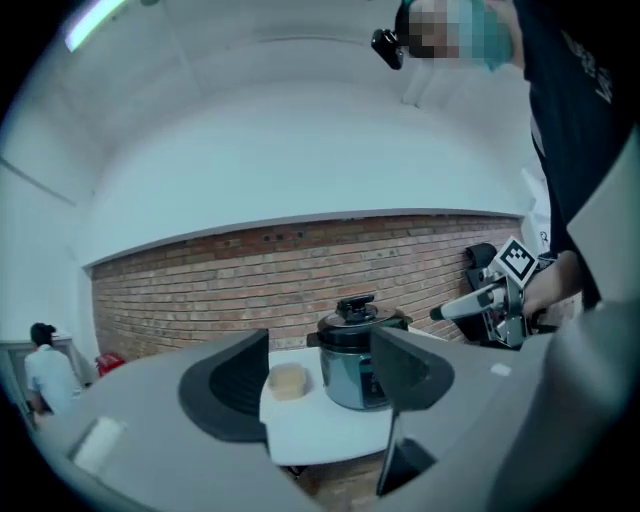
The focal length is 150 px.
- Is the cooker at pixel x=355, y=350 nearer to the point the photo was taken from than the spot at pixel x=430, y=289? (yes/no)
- Yes.
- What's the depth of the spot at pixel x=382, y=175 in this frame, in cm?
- The spot at pixel x=382, y=175 sits about 81.7 centimetres away.
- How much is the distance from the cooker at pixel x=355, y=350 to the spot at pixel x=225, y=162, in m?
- Close to 1.117 metres.
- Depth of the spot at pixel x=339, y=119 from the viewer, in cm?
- Looks like 89.8 centimetres.
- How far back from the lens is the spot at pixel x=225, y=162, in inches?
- 29.8 inches or so.
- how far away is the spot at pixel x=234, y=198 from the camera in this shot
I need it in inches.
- It's 28.2 inches away.
